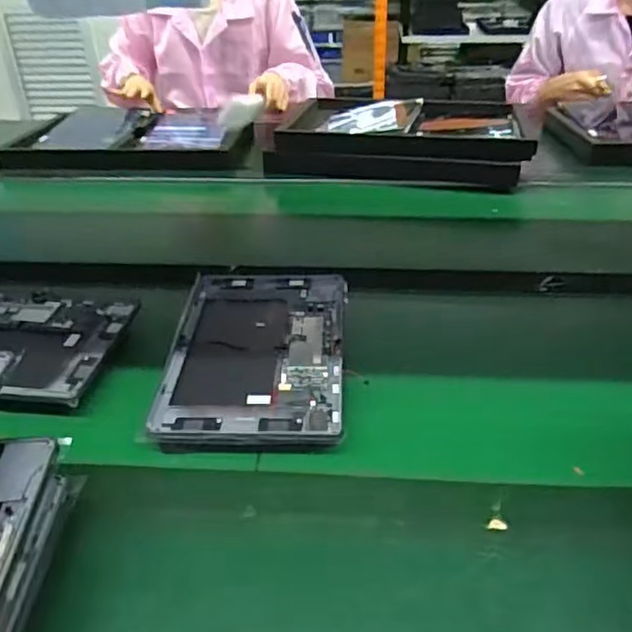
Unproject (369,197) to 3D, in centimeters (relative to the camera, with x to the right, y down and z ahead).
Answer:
(9.7, -21.7, 109.5)

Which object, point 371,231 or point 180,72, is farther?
point 180,72

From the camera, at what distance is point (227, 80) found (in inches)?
54.02

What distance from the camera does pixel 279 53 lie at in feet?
4.298

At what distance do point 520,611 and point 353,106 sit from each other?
102.1 centimetres

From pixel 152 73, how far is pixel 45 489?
4.122 feet

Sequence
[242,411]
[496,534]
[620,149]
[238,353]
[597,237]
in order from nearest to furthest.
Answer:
[496,534]
[242,411]
[238,353]
[620,149]
[597,237]

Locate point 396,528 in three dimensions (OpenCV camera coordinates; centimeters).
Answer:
(5.8, 15.4, 43.6)

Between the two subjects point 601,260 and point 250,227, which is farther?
point 601,260

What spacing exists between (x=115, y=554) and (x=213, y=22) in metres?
1.181

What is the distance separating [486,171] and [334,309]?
50.0cm

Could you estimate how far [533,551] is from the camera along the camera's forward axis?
425 millimetres

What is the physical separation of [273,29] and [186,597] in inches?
47.24

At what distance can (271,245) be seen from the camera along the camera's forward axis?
1.121 meters

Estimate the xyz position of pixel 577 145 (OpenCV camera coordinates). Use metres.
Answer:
(0.472, -0.307, 1.084)

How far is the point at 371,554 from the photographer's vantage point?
0.419 metres

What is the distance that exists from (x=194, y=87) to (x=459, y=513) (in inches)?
46.89

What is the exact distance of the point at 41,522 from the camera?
36.9cm

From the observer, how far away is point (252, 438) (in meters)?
0.495

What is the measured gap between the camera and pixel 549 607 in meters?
0.395

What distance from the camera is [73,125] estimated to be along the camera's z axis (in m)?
1.247

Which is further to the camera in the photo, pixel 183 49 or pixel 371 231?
pixel 183 49

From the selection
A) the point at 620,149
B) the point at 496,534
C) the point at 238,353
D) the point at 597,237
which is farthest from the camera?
the point at 597,237
